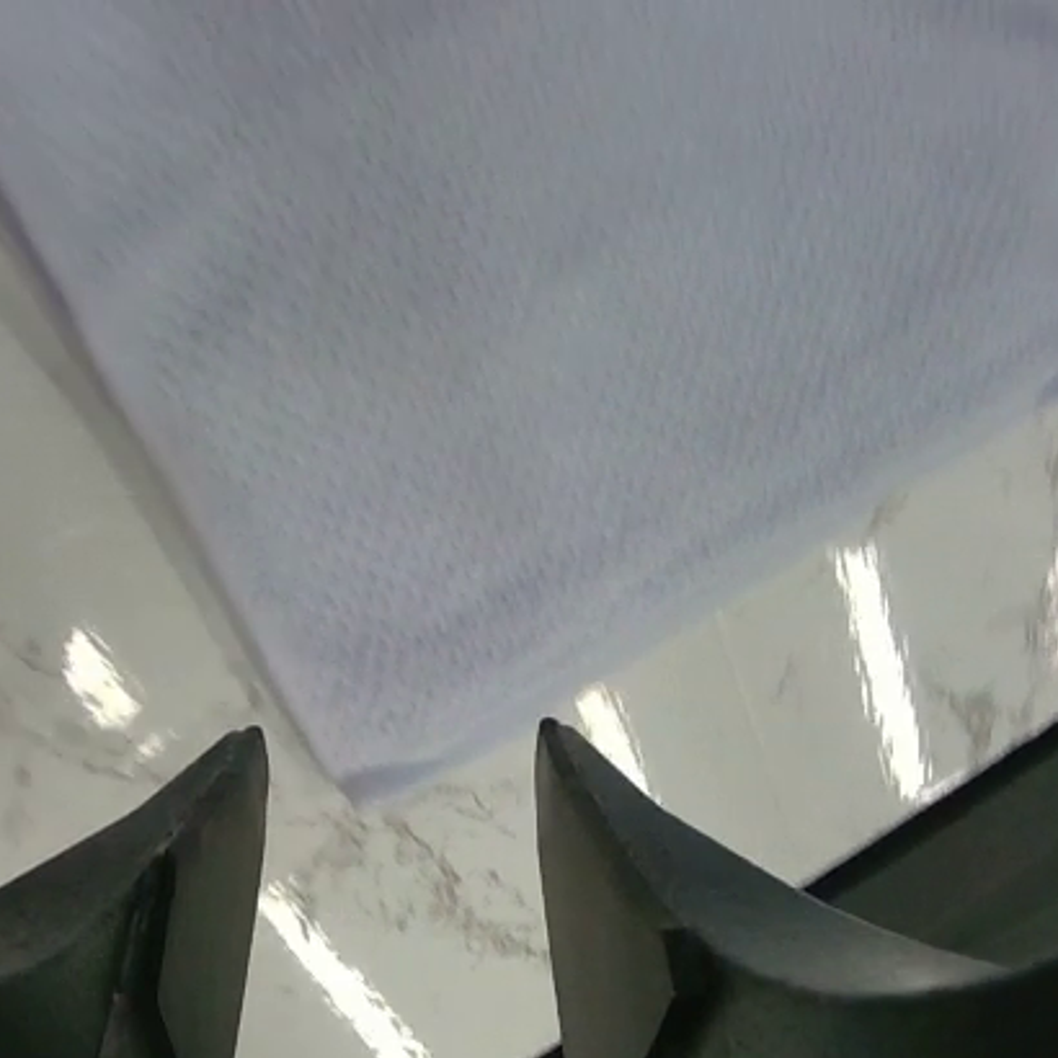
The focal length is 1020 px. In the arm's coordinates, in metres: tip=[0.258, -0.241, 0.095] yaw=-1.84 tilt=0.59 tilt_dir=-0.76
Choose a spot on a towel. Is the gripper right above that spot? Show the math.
Towel: at (509, 321)
Where the gripper would land: (286, 578)
Gap right in the image ≈ 0.051 m
Gap up in the image ≈ 0.053 m
Image right, in the arm's axes = (cos(yaw), sin(yaw)) = (cos(-1.84), sin(-1.84)) = (-0.266, -0.964)
Image up, in the arm's axes = (-sin(yaw), cos(yaw)) = (0.964, -0.266)
Move = gap right · image right + gap up · image up = 0.051 · (-0.266, -0.964) + 0.053 · (0.964, -0.266) = (0.038, -0.063) m
New position = tip + move = (0.258, -0.241) + (0.038, -0.063) = (0.296, -0.304) m
Length of the move = √(0.038² + (-0.063)²) = 0.074 m
Lined up (within 0.02 m)? 0.074 ≥ 0.02, so no
